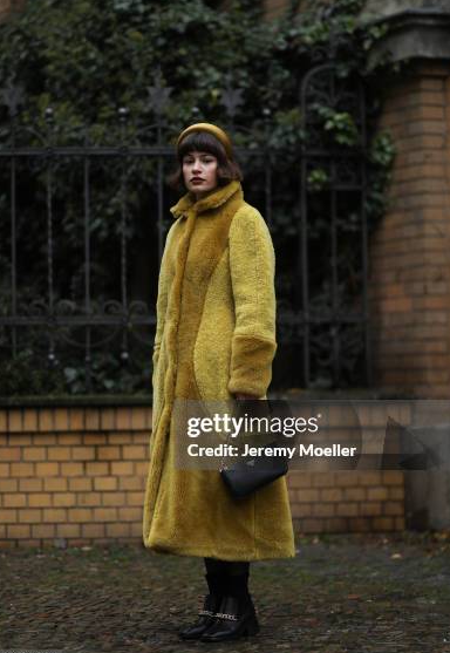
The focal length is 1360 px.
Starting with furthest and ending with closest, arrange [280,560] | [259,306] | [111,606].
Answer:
[280,560] > [111,606] > [259,306]

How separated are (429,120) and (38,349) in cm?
262

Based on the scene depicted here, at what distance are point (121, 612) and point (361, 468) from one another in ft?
8.37

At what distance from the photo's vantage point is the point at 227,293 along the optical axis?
15.8ft

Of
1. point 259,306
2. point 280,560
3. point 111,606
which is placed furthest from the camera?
point 280,560

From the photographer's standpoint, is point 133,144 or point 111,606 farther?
point 133,144

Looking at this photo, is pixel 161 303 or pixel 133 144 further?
pixel 133 144

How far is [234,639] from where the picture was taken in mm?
4822

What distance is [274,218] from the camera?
818 cm

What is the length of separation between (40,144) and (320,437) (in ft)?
8.77

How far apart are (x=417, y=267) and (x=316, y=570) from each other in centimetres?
210

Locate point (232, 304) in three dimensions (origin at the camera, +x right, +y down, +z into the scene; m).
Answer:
(0.03, -0.08, 4.82)

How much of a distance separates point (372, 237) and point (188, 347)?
11.8 ft

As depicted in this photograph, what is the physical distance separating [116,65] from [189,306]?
4.08 meters

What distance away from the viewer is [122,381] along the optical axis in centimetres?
785

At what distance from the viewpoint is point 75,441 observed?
24.1 ft

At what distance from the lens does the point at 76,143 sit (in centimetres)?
823

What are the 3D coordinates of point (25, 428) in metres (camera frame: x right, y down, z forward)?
(-1.07, 0.55, 7.32)

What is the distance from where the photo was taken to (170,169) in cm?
806

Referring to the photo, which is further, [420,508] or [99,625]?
[420,508]

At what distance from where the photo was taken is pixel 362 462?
7.61 metres

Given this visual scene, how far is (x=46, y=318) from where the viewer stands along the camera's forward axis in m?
7.68

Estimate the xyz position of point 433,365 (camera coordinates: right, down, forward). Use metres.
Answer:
(1.19, 0.22, 7.80)
